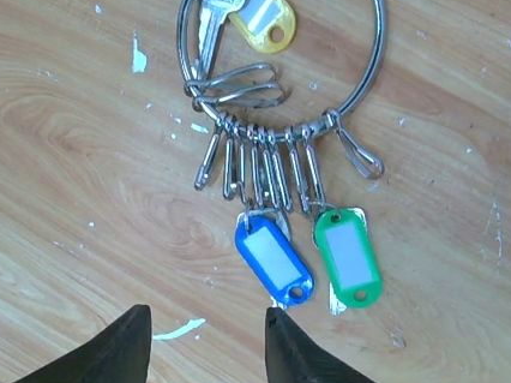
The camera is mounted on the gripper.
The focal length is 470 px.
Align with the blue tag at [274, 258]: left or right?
Right.
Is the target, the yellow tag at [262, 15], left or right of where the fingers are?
Right.
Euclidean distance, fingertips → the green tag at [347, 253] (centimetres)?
Around 9.1 centimetres.
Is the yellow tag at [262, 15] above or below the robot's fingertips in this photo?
Above.
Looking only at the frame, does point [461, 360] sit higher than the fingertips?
No.
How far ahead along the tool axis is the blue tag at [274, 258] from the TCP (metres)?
Around 0.062 metres.
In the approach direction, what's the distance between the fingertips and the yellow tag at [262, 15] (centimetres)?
Around 12.0 centimetres.
